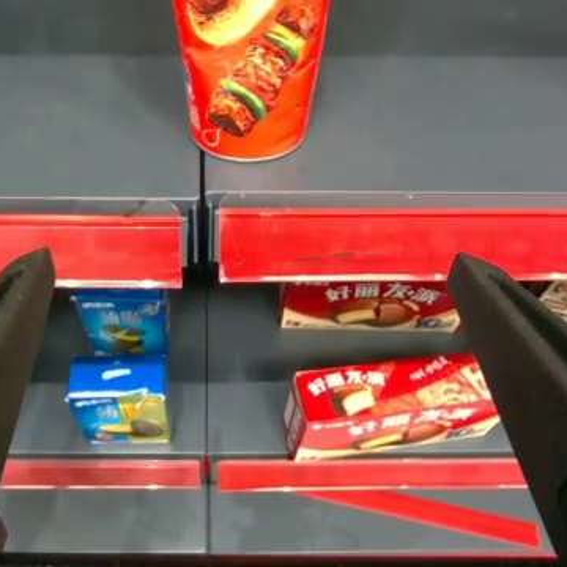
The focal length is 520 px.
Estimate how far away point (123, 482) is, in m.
0.527
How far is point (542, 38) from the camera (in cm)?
33.9
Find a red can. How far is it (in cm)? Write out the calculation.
Location: (252, 71)
Opposite edges: (188, 81), (315, 81)
Apparent size = 315 - 188 = 127 px
Physical size: about 6.1 cm
Distance = focal length * physical size / apparent size = 520 * 6.1 / 127 = 25.0 cm
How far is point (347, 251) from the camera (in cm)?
26.1
